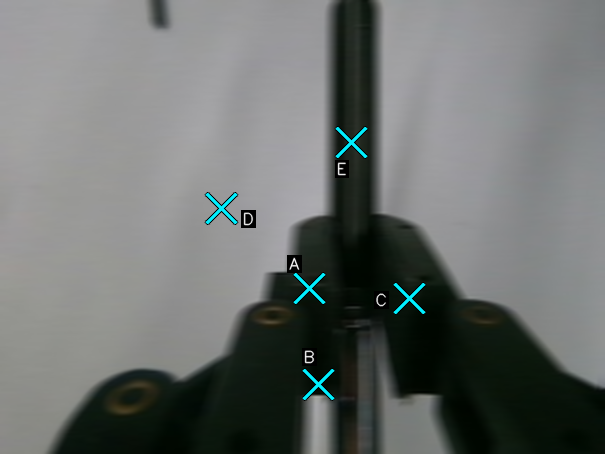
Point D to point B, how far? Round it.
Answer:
Around 14 cm.
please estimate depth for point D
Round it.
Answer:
Around 20 cm.
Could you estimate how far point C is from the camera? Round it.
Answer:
Around 7 cm.
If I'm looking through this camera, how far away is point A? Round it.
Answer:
Around 7 cm.
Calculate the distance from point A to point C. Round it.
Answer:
Around 2 cm.
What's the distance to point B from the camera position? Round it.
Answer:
Around 7 cm.
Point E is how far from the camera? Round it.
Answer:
Around 9 cm.
